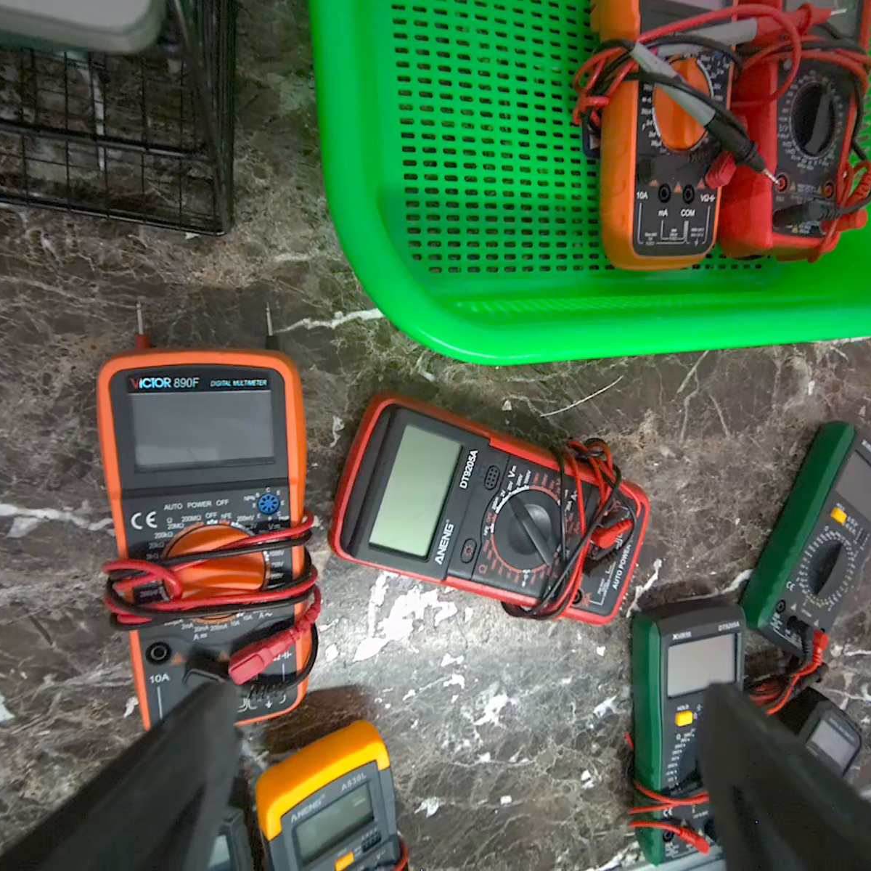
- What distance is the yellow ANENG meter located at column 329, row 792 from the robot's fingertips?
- ~214 millimetres.
